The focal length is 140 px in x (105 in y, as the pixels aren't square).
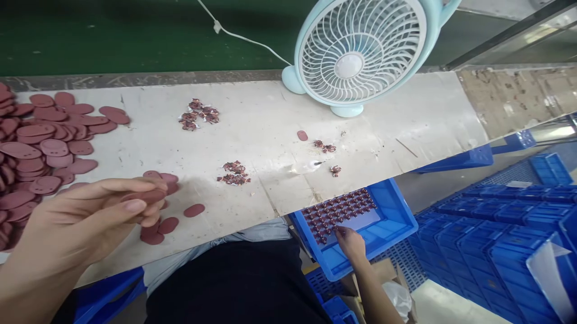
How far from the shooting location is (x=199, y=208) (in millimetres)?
263

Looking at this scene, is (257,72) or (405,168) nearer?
(257,72)

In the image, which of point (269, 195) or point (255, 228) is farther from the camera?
point (255, 228)

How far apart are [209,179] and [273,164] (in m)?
0.132

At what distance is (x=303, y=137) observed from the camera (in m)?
0.338

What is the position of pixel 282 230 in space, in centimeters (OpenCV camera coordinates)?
(-0.7, 26.2, 43.0)

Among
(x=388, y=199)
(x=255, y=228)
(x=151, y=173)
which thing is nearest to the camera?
(x=151, y=173)

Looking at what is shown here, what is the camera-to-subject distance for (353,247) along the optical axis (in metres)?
0.449

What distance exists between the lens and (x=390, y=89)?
0.267m

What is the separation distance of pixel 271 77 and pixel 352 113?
0.231 m

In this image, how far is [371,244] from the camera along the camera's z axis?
0.528m

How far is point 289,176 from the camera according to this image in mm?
314

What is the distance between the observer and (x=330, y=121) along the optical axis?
0.367m

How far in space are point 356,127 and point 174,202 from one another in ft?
1.574

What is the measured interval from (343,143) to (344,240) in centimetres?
43.0

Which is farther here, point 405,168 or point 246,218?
point 405,168

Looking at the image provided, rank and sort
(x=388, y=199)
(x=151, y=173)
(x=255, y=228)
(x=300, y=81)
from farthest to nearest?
(x=388, y=199), (x=255, y=228), (x=300, y=81), (x=151, y=173)

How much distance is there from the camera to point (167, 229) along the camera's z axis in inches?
9.76

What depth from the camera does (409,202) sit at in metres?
1.551

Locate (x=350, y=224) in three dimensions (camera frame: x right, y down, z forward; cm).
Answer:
(27.1, 32.7, 58.4)

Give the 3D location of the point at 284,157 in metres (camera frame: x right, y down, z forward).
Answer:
(0.000, -0.023, 0.319)

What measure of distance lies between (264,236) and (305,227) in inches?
5.10

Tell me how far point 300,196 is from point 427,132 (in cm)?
52.0
